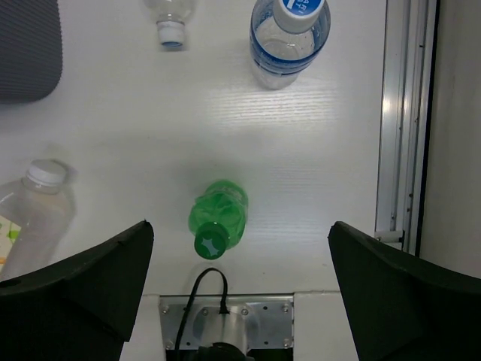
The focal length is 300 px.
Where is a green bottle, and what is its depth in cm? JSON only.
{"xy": [218, 218], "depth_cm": 28.5}
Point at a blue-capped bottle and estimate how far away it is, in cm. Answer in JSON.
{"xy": [289, 29], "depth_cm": 19.6}
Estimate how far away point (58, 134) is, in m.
0.404
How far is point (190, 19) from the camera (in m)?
0.372
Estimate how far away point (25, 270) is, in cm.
39.7
